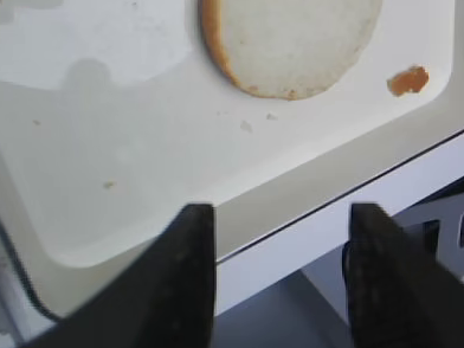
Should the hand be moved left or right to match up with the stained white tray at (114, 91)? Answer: Left.
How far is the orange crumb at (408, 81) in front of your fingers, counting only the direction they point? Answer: 19.2 cm.
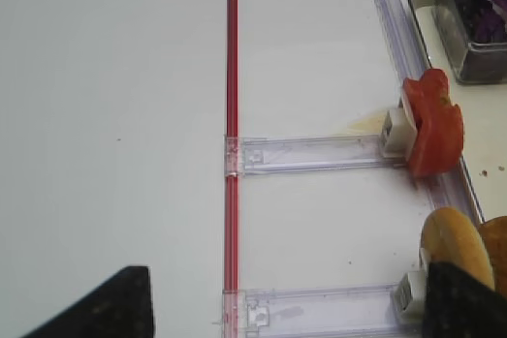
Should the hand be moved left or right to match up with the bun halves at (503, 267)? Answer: Right.
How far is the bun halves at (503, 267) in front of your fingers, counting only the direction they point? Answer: 14.6 cm.
